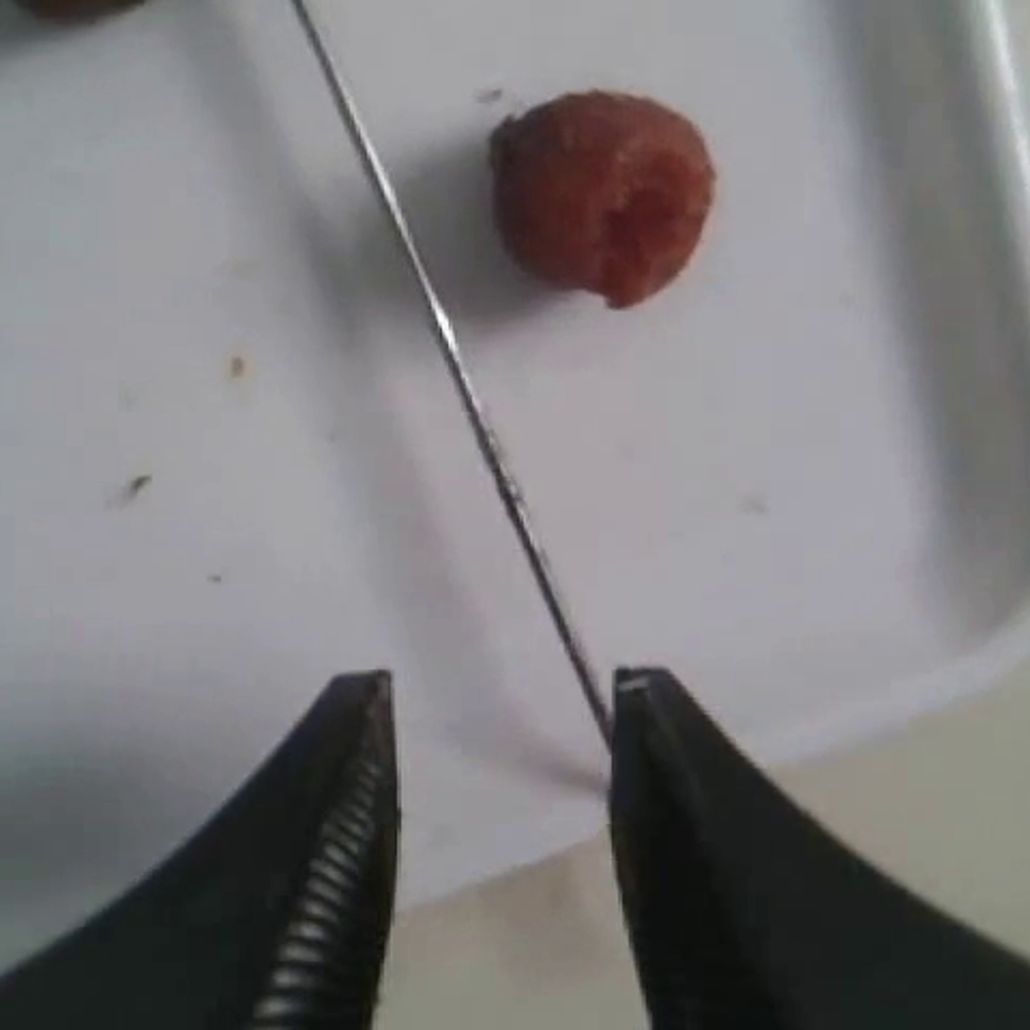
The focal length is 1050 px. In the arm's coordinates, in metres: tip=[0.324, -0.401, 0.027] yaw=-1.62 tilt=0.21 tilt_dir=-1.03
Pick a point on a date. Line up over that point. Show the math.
Date: pixel (601, 187)
Spot straight below the gripper: (461, 629)
Gap right in the picture: about 0.014 m
Gap up in the picture: about 0.061 m
Picture right, in the arm's axes = (cos(yaw), sin(yaw)) = (cos(-1.62), sin(-1.62)) = (-0.049, -0.999)
Picture up, in the arm's axes = (-sin(yaw), cos(yaw)) = (0.999, -0.049)
Move = gap right * picture right + gap up * picture up = 0.014 * (-0.049, -0.999) + 0.061 * (0.999, -0.049) = (0.060, -0.017) m
Goal = tip + move = (0.324, -0.401) + (0.060, -0.017) = (0.384, -0.418) m
Length of the move = sqrt(0.060^2 + (-0.017)^2) = 0.062 m
Lined up before moving (within 0.02 m)? 0.062 >= 0.02, so no
